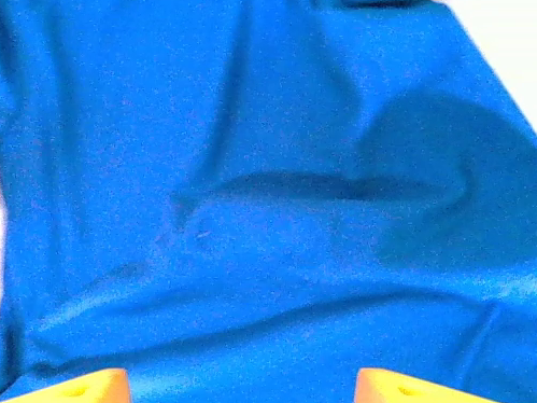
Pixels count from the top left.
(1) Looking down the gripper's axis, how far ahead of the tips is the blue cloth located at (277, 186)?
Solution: ~15.7 centimetres
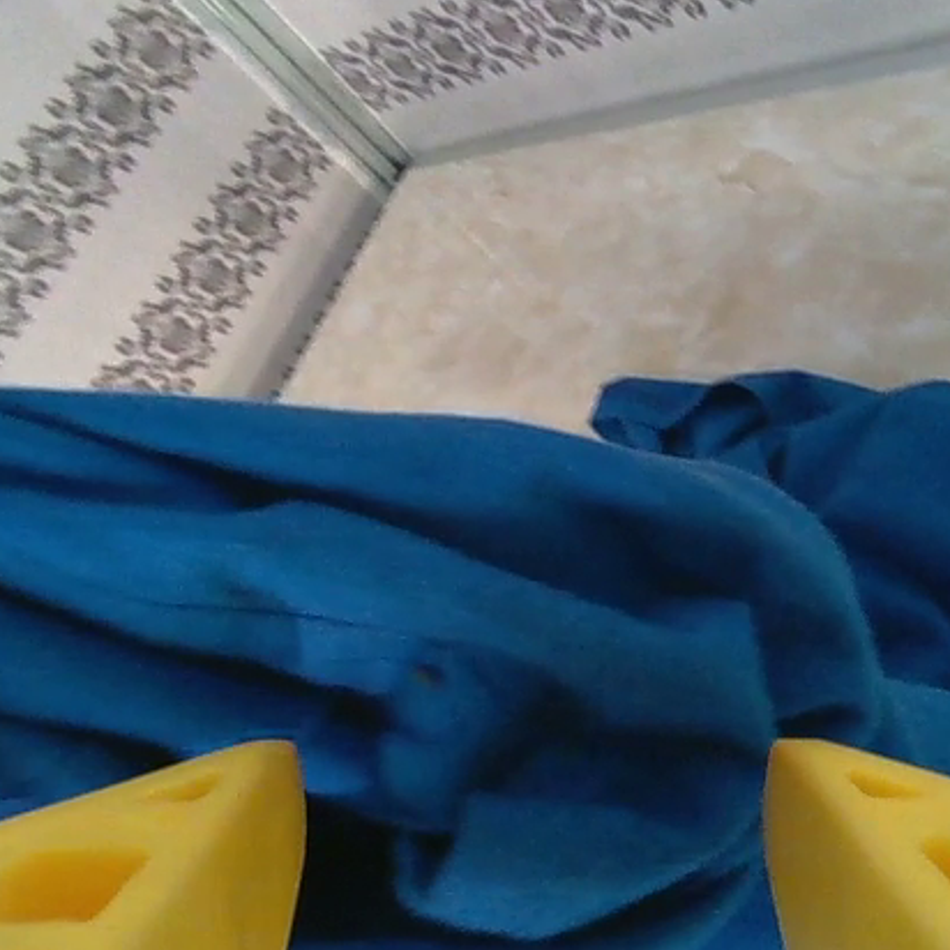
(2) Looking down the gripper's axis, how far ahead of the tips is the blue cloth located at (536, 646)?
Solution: ~0.7 centimetres
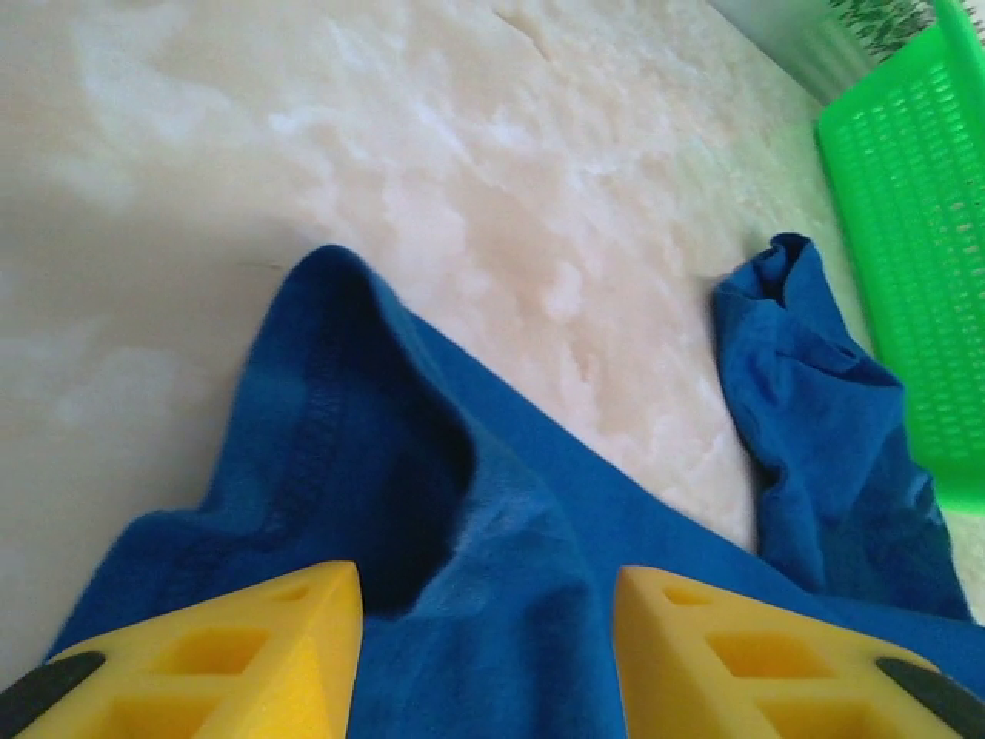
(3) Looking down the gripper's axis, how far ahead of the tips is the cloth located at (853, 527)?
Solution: ~16.2 centimetres
